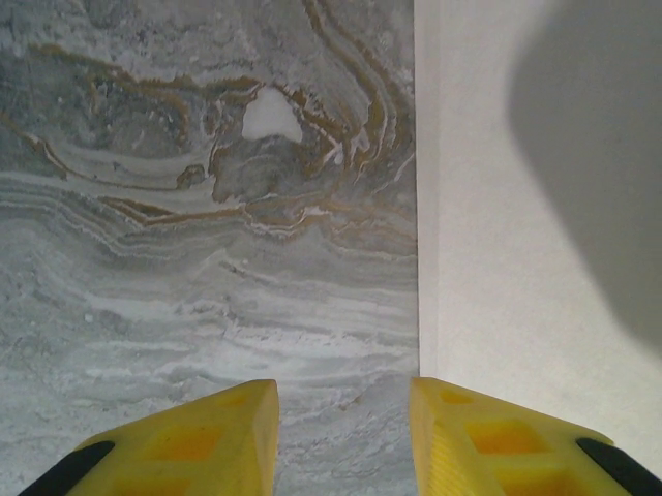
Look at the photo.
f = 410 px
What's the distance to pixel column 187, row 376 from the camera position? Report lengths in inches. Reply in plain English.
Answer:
The camera depth at pixel column 187, row 376 is 5.9 inches.
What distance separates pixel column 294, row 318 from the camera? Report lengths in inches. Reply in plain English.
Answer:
Judging by eye, pixel column 294, row 318 is 6.4 inches from the camera.
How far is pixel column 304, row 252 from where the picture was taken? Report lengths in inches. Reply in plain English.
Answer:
The camera sees pixel column 304, row 252 at a depth of 6.2 inches.
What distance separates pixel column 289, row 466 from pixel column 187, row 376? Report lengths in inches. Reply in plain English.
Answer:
The Euclidean distance from pixel column 289, row 466 to pixel column 187, row 376 measures 2.6 inches.
